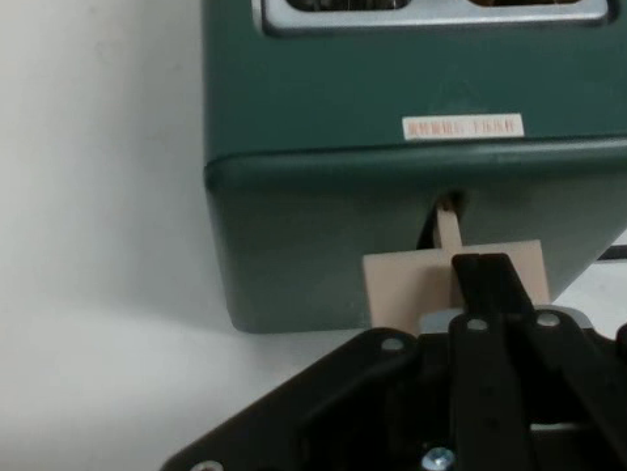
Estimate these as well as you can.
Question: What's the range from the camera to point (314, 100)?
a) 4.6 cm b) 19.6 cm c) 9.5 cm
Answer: b

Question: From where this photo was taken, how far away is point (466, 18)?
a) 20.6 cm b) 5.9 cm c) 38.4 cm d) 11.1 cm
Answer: a

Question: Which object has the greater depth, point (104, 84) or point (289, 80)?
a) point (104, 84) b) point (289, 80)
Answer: a

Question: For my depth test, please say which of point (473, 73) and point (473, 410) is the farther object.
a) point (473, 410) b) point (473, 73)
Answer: b

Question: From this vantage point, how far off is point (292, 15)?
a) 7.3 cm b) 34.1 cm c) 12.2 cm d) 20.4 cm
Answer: d

